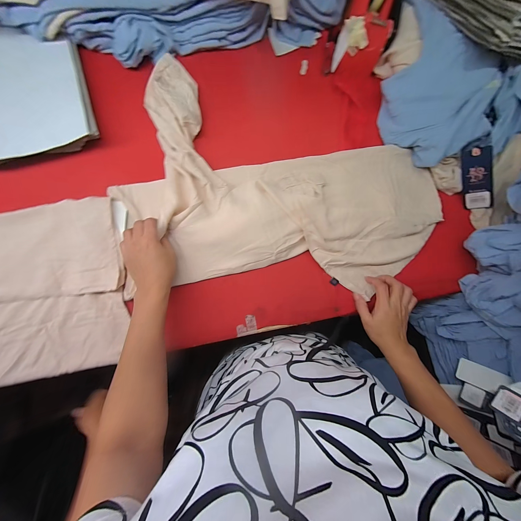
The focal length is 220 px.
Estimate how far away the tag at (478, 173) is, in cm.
43.7
